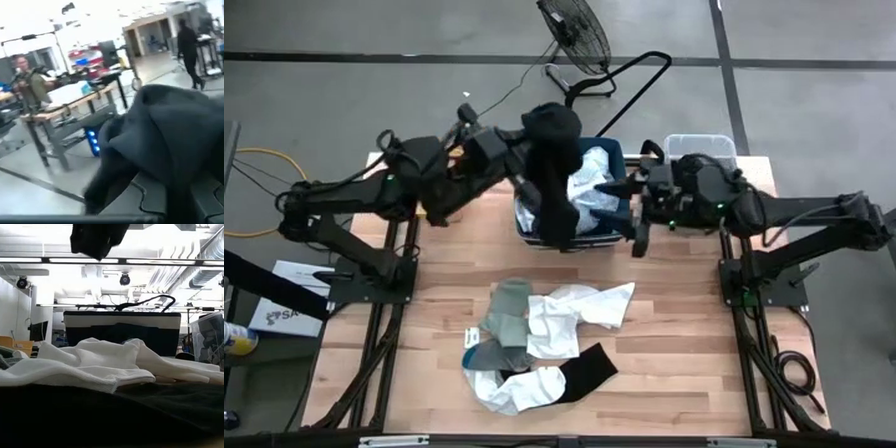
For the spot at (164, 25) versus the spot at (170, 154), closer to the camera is the spot at (170, 154).
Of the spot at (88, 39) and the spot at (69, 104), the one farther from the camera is the spot at (88, 39).
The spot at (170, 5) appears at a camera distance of 5.23 meters.
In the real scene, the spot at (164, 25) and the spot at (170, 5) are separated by 0.40 meters, point to point.
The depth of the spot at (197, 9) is 5.06 meters.
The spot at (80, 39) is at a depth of 5.25 meters.
